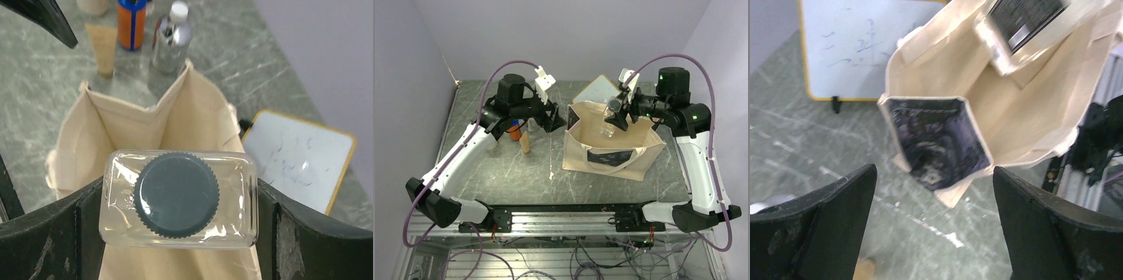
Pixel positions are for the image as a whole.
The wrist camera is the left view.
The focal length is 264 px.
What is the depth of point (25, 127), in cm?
50.6
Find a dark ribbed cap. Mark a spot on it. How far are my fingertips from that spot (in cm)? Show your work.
Where the fingertips would meet: at (187, 179), depth ≈ 14.9 cm
Dark ribbed cap: at (177, 192), depth ≈ 10.9 cm
Forward = object depth - fingertip depth = 10.9 - 14.9 = -4.0 cm
Right of the fingertips ≈ -0.3 cm
Down from the fingertips ≈ 0.1 cm
Distance = sqrt(forward^2 + right^2 + down^2) = sqrt((-4.0)^2 + (-0.3)^2 + 0.1^2) = 4.0 cm
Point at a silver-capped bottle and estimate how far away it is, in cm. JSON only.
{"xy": [171, 37], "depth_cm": 49.9}
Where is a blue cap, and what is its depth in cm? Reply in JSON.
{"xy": [130, 4], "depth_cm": 47.8}
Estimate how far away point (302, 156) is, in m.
0.528
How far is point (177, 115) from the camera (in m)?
0.375
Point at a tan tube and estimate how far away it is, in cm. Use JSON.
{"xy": [103, 51], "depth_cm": 48.9}
